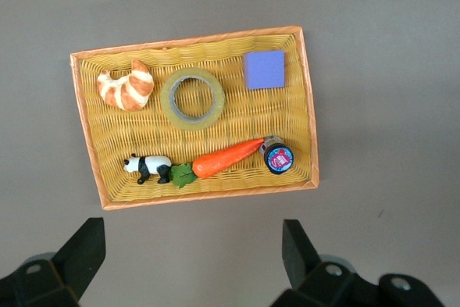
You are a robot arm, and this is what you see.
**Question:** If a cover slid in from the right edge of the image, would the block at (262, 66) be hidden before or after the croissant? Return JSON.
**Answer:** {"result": "before"}

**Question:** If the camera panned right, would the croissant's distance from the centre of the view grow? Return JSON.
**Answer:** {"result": "yes"}

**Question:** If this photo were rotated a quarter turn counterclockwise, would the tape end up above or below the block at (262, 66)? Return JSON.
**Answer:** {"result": "below"}

